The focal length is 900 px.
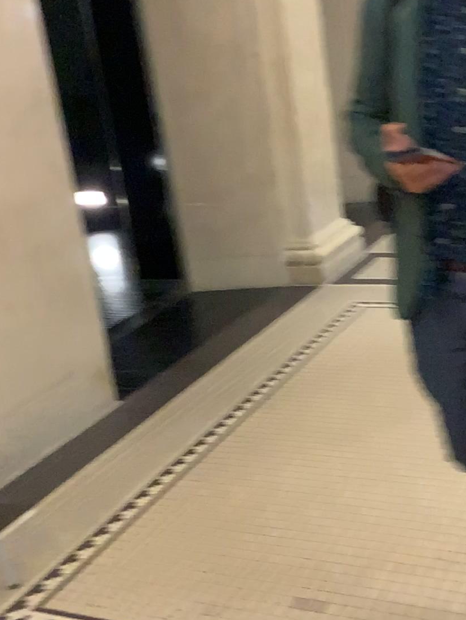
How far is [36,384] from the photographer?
3.66 meters

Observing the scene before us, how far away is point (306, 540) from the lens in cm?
275

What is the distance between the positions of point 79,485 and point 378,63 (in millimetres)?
2056

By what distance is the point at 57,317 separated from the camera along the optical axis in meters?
3.77

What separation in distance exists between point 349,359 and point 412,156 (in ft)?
8.21

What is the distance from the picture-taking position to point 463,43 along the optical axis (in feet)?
5.65

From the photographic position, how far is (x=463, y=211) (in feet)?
5.93

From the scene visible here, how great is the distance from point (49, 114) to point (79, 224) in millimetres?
523

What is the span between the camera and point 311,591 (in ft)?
8.18

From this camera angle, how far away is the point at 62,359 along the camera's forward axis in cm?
379

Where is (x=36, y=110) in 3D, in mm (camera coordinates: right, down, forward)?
(-777, -794, 3609)

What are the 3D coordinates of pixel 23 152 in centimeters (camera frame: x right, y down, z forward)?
(-81, -62, 356)

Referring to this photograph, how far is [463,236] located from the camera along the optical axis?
182cm

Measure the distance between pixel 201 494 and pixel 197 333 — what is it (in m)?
1.78

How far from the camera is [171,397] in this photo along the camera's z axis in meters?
4.05

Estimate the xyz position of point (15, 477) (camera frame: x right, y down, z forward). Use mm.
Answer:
(-828, 640, 3517)
